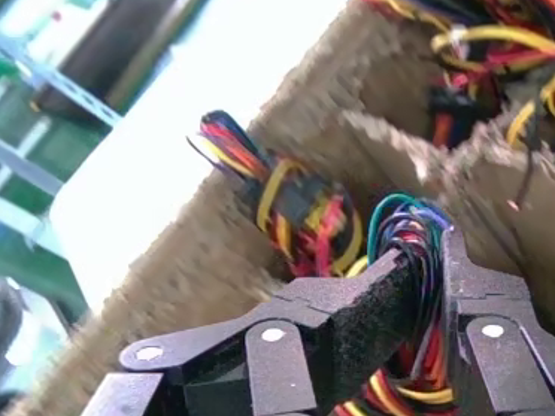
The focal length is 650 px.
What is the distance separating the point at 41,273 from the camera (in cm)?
243.5

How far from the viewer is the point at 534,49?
0.695ft

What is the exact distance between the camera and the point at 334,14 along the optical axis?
0.969 ft

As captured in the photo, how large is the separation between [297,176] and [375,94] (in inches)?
2.90

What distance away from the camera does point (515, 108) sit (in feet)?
0.759

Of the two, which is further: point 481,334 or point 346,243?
point 346,243

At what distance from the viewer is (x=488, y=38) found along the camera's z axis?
0.698ft

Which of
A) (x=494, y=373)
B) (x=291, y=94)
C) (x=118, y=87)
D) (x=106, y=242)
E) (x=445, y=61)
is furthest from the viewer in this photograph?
(x=118, y=87)

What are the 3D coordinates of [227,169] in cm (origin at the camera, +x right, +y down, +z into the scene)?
(-1.9, -1.5, 27.0)

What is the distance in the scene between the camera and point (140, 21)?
187.8 centimetres

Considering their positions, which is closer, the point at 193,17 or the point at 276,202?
the point at 276,202

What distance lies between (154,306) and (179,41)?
1.585m

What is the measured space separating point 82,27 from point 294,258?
2.100 metres

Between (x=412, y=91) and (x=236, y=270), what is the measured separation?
4.65 inches

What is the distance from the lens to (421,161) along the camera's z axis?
241mm

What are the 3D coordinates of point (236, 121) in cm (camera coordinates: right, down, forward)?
(-1.7, -3.8, 29.4)

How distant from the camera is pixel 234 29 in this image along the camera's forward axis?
3.506ft

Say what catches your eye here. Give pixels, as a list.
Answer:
- coloured wires (425, 321)
